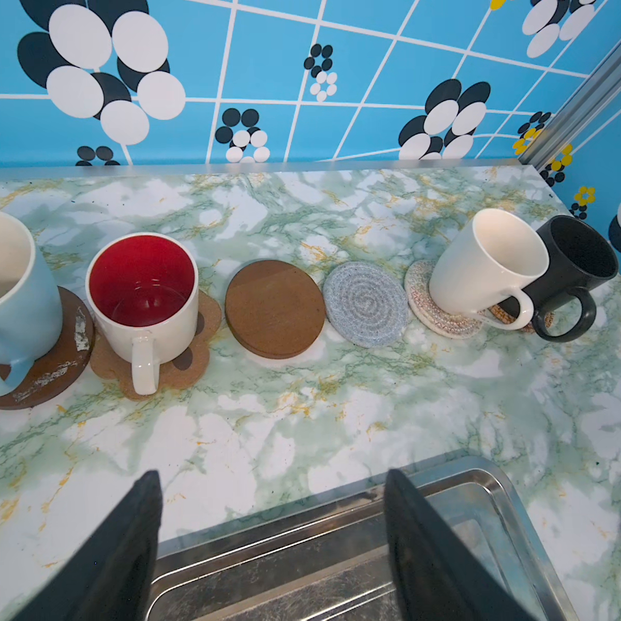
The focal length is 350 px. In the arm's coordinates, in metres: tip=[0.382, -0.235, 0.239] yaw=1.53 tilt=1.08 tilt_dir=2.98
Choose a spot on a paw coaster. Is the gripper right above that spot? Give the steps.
Paw coaster: pixel (182, 366)
Where the gripper would land: (206, 524)
Offset right in the image ≈ -0.034 m
Offset up in the image ≈ 0.121 m
Image right, in the arm's axes = (cos(yaw), sin(yaw)) = (cos(1.53), sin(1.53)) = (0.041, 0.999)
Image up, in the arm's axes = (-sin(yaw), cos(yaw)) = (-0.999, 0.041)
Move = offset right × image right + offset up × image up = -0.034 × (0.041, 0.999) + 0.121 × (-0.999, 0.041) = (-0.122, -0.029) m
New position = tip + move = (0.382, -0.235) + (-0.122, -0.029) = (0.260, -0.264) m
Distance to move = √((-0.122)² + (-0.029)²) = 0.125 m
Lined up (within 0.02 m)? 0.125 ≥ 0.02, so no
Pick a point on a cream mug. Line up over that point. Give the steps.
Cream mug: pixel (484, 269)
Where the gripper would land: (206, 524)
Offset right in the image ≈ 0.243 m
Offset up in the image ≈ 0.193 m
Image right, in the arm's axes = (cos(yaw), sin(yaw)) = (cos(1.53), sin(1.53)) = (0.041, 0.999)
Image up, in the arm's axes = (-sin(yaw), cos(yaw)) = (-0.999, 0.041)
Move = offset right × image right + offset up × image up = 0.243 × (0.041, 0.999) + 0.193 × (-0.999, 0.041) = (-0.183, 0.251) m
New position = tip + move = (0.382, -0.235) + (-0.183, 0.251) = (0.199, 0.016) m
Distance to move = √((-0.183)² + 0.251²) = 0.311 m
Already lined up (within 0.02 m)? 0.311 ≥ 0.02, so no
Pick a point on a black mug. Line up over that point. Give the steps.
Black mug: pixel (575, 269)
Where the gripper would land: (206, 524)
Offset right in the image ≈ 0.351 m
Offset up in the image ≈ 0.204 m
Image right, in the arm's axes = (cos(yaw), sin(yaw)) = (cos(1.53), sin(1.53)) = (0.041, 0.999)
Image up, in the arm's axes = (-sin(yaw), cos(yaw)) = (-0.999, 0.041)
Move = offset right × image right + offset up × image up = 0.351 × (0.041, 0.999) + 0.204 × (-0.999, 0.041) = (-0.189, 0.359) m
New position = tip + move = (0.382, -0.235) + (-0.189, 0.359) = (0.193, 0.124) m
Distance to move = √((-0.189)² + 0.359²) = 0.406 m
Already lined up (within 0.02 m)? 0.406 ≥ 0.02, so no
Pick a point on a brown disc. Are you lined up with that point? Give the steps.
Brown disc: pixel (53, 371)
Where the gripper would land: (206, 524)
Offset right in the image ≈ -0.146 m
Offset up in the image ≈ 0.108 m
Image right, in the arm's axes = (cos(yaw), sin(yaw)) = (cos(1.53), sin(1.53)) = (0.041, 0.999)
Image up, in the arm's axes = (-sin(yaw), cos(yaw)) = (-0.999, 0.041)
Move = offset right × image right + offset up × image up = -0.146 × (0.041, 0.999) + 0.108 × (-0.999, 0.041) = (-0.114, -0.141) m
New position = tip + move = (0.382, -0.235) + (-0.114, -0.141) = (0.268, -0.376) m
Distance to move = √((-0.114)² + (-0.141)²) = 0.181 m
Lined up (within 0.02 m)? 0.181 ≥ 0.02, so no
